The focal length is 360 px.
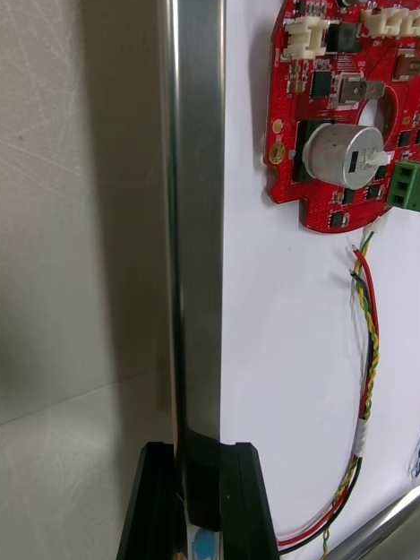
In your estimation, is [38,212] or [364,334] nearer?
[38,212]

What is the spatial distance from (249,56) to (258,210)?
4.5 centimetres

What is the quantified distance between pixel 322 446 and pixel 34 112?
20.5cm

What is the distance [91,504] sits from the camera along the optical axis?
0.365 ft

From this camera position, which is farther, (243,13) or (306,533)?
(306,533)

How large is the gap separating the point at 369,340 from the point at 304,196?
111mm

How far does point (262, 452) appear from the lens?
0.548 ft

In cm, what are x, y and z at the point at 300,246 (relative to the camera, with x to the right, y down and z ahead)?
(3.5, -1.3, 13.9)

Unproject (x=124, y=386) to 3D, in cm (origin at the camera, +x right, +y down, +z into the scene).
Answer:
(-2.6, 3.2, 10.6)

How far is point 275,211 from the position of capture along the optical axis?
0.125 metres

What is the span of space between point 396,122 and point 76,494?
0.156 meters

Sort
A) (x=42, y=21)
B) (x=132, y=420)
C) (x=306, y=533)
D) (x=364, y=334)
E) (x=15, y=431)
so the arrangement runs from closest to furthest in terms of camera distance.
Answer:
(x=42, y=21) < (x=15, y=431) < (x=132, y=420) < (x=364, y=334) < (x=306, y=533)

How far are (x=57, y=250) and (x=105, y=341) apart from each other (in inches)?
1.14

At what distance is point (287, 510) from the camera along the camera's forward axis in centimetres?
19.6

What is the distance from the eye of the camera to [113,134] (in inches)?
3.29

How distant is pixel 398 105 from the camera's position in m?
0.114

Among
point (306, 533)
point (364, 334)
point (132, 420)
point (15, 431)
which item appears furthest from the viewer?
point (306, 533)

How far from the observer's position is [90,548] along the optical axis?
0.116 meters

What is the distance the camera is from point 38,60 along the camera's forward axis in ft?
0.234

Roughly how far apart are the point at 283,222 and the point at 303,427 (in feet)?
0.365

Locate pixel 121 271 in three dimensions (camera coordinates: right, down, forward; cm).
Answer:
(-2.4, -0.2, 9.5)

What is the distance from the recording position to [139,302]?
100mm

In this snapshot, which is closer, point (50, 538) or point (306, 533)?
point (50, 538)
